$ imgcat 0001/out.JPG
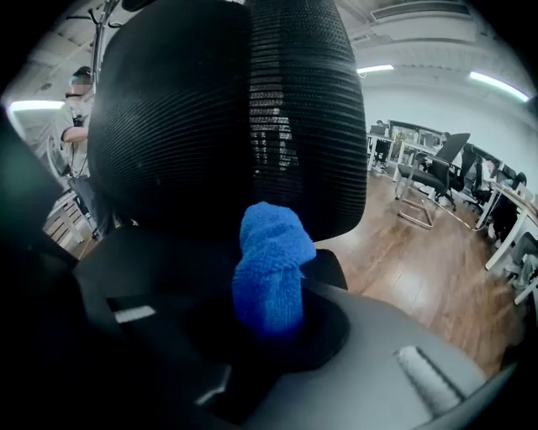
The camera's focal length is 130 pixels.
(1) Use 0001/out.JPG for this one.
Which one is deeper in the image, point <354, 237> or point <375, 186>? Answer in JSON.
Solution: {"value": "point <375, 186>"}
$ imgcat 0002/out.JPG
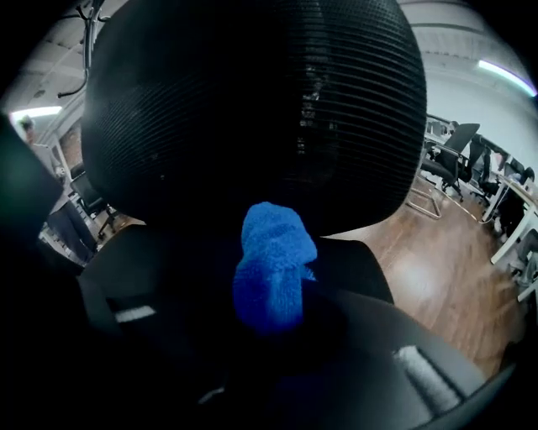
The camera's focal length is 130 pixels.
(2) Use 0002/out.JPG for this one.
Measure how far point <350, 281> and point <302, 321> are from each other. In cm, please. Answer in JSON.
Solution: {"value_cm": 6.7}
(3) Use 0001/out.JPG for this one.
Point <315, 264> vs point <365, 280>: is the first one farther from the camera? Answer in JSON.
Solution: {"value": false}
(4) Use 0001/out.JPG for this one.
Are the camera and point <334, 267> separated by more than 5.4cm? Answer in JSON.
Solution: {"value": true}
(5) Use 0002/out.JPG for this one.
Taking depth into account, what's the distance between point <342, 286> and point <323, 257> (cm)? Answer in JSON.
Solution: {"value_cm": 3.5}
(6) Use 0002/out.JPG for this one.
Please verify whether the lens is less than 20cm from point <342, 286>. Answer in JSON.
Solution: {"value": true}
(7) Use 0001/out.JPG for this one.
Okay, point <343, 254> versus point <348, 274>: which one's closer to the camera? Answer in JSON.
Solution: {"value": "point <348, 274>"}
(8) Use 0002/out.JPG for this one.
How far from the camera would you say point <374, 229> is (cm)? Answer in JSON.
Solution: {"value_cm": 78.1}
